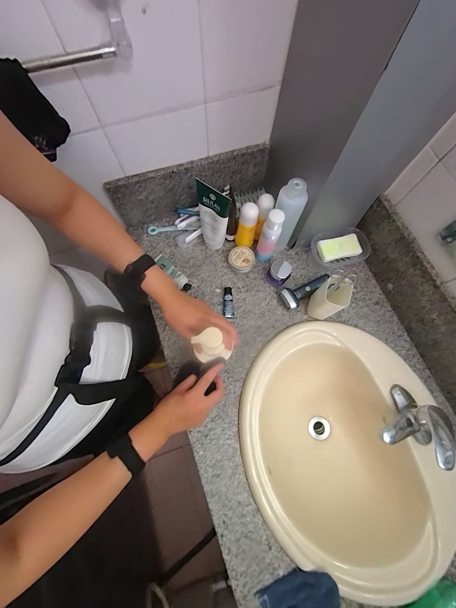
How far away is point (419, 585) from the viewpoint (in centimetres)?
44.2

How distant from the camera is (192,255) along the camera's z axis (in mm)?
659

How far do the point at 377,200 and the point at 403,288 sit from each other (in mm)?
219

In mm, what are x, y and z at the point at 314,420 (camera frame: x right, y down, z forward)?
(247, 334, 692)

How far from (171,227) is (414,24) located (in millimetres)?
556

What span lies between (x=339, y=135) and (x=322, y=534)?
855 millimetres

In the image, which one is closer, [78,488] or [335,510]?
[78,488]

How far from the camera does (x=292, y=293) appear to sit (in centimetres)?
61.2

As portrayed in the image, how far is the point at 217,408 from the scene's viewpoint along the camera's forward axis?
54.9 centimetres

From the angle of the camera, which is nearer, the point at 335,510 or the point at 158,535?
the point at 335,510

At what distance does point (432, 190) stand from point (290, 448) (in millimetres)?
692

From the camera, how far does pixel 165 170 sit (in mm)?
557

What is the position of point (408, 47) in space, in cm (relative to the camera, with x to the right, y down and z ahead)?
(25.2, -35.8, 33.8)

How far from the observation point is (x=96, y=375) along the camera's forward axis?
1.210 feet

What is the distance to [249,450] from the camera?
52.1 centimetres

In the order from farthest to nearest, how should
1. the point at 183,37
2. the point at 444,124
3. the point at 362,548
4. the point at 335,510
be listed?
the point at 335,510, the point at 362,548, the point at 444,124, the point at 183,37

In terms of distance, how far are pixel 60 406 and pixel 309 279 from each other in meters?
0.590

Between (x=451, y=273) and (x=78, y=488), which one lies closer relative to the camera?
(x=78, y=488)

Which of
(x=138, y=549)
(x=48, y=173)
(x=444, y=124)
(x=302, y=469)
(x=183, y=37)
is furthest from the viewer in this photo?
(x=138, y=549)

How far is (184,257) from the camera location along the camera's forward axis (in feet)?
2.153

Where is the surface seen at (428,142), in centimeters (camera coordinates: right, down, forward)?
(37.7, -30.3, 45.6)

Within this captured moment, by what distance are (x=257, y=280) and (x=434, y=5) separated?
490 mm

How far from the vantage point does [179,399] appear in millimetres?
417
